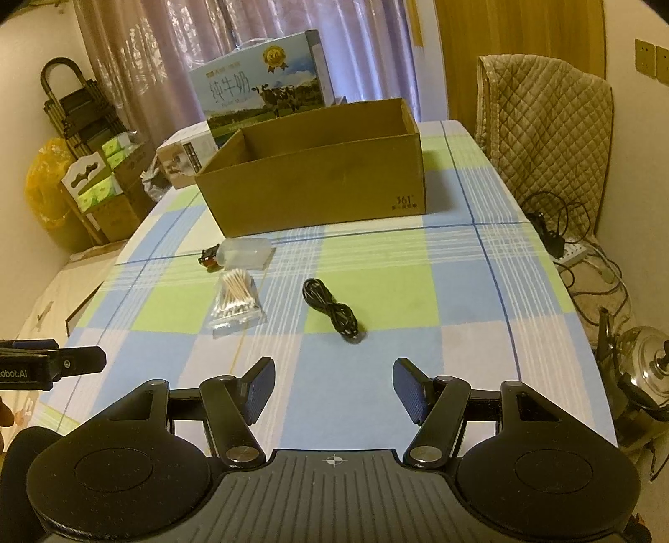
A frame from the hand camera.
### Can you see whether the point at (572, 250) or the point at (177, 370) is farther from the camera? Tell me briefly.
Probably the point at (572, 250).

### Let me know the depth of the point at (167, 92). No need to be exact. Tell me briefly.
The camera is 138 cm from the point at (167, 92).

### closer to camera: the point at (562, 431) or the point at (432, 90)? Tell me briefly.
I'd say the point at (562, 431).

